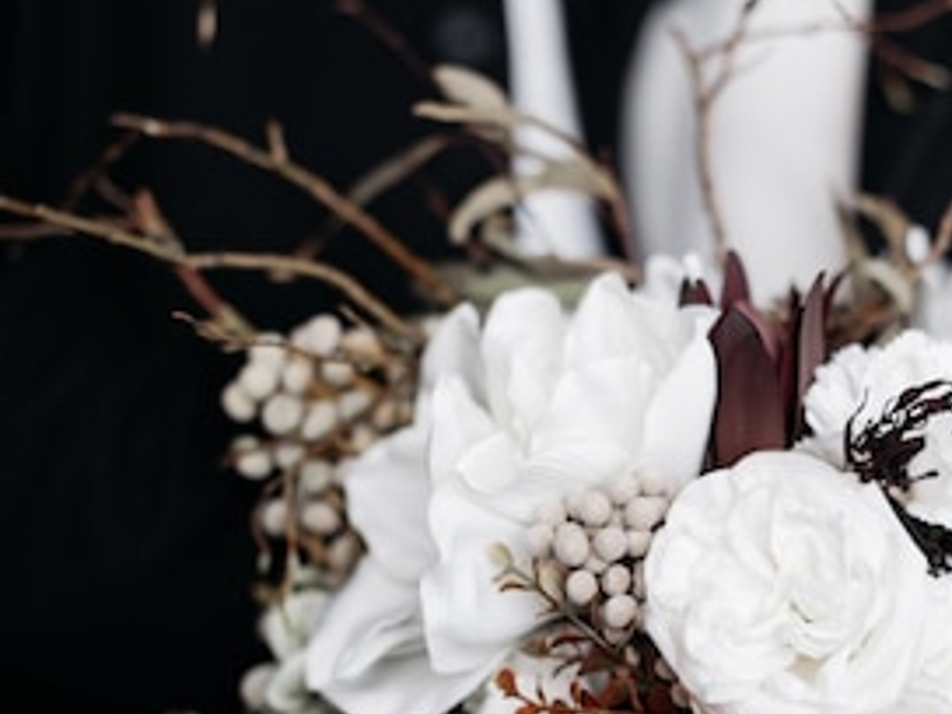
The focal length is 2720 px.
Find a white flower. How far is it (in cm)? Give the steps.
Position in the image: (498, 481)
Edges: (334, 701), (645, 295)
Span in pixels = √((645 - 334)² + (701 - 295)²) = 511 px
Real span ≈ 13.9 cm
Depth = focal length · real span / span in pixels = 2720 · 13.9 / 511 = 74.0 cm
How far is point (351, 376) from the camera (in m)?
0.832
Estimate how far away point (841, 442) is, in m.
0.723
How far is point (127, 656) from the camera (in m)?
0.925
